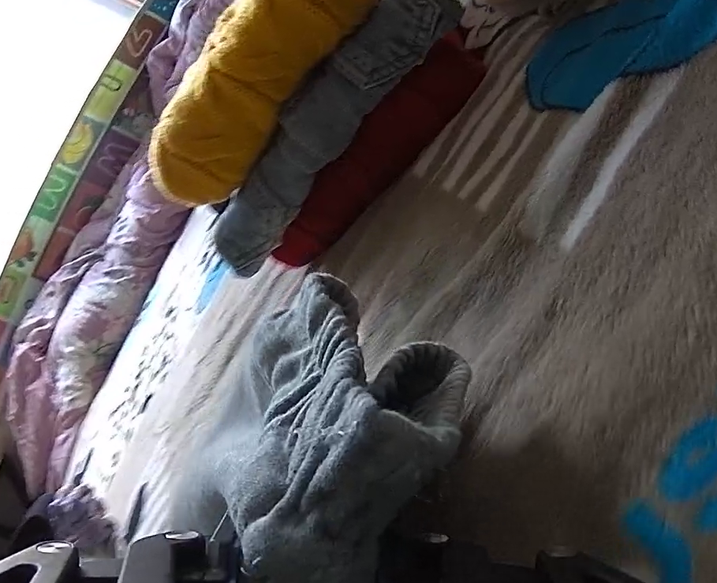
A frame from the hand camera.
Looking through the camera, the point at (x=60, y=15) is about 151.4 cm away.
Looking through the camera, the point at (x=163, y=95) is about 148.1 cm away.
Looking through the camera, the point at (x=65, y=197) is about 157.0 cm away.
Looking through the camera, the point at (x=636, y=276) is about 15.7 cm away.
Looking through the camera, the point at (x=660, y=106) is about 17.7 cm away.
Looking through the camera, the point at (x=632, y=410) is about 13.6 cm away.
